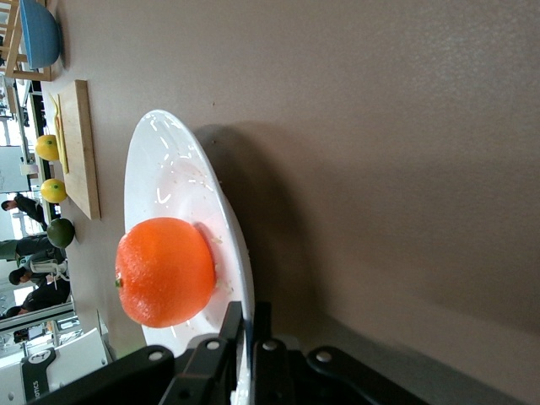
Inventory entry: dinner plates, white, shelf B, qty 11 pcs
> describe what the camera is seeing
A black gripper is at the edge of a white plate with an orange fruit on it, with a cutting board, more fruit, a blue bowl and some people in the background.
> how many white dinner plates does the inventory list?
11 pcs
> I'd like to know the width of the orange at (165,272). I need it in cm.
That'd be about 6.0 centimetres.
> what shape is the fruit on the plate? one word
Round
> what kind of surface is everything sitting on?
A plain, smooth brownish-gray tabletop.
